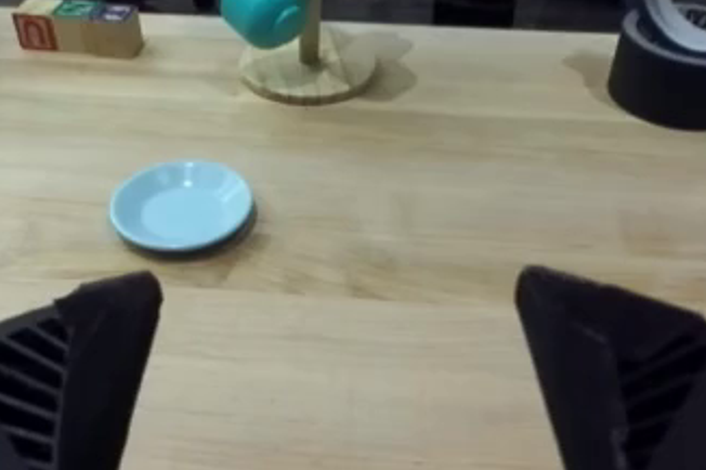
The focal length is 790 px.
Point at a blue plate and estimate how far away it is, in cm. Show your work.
Location: (180, 206)
Edges: (111, 206), (252, 206)
Apparent size = 252 - 111 = 141 px
Physical size ≈ 7.8 cm
Distance from the camera = focal length * physical size / apparent size = 790 * 7.8 / 141 = 43.7 cm
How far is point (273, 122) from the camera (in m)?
0.526
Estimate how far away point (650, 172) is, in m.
0.485
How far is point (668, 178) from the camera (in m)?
0.479
